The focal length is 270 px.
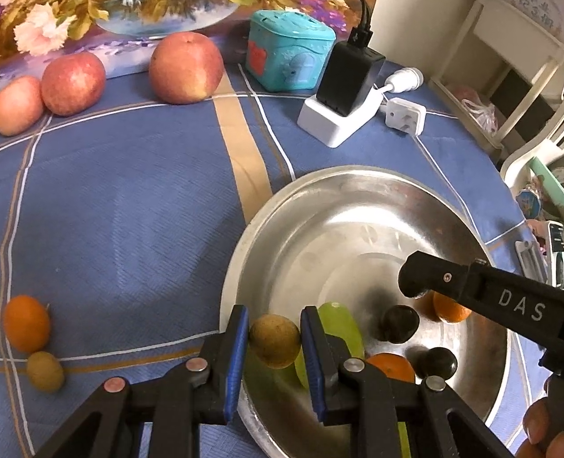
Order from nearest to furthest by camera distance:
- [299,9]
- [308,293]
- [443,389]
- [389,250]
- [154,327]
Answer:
[443,389]
[154,327]
[308,293]
[389,250]
[299,9]

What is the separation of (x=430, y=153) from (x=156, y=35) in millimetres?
364

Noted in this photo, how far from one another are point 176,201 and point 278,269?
0.086 meters

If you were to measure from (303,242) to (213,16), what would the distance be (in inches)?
11.24

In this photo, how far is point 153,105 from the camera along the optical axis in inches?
9.08

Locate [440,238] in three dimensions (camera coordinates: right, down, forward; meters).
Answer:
(0.142, 0.007, 0.213)

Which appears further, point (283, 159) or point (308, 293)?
point (283, 159)

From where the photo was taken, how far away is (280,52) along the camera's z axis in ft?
0.773

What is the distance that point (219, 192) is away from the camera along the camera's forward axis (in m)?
0.191

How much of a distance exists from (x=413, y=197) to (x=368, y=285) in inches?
3.38

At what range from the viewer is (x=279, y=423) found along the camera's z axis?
0.114 meters

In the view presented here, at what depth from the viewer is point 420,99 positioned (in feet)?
1.255

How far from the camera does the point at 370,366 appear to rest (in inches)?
2.85

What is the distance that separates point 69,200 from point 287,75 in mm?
246

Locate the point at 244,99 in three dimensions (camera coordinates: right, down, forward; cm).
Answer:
(-3.7, -13.5, 25.8)

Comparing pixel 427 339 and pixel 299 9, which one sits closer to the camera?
pixel 427 339

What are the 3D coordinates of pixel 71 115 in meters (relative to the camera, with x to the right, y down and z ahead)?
(-0.223, -0.126, 0.208)

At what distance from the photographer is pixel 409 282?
0.157 m

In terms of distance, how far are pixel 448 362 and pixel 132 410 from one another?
184 millimetres

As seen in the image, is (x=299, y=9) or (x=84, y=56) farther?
(x=299, y=9)

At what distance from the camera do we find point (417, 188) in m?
0.207

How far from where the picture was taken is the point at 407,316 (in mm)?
159

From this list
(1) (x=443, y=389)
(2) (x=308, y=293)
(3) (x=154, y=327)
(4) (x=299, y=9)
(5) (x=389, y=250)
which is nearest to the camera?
(1) (x=443, y=389)
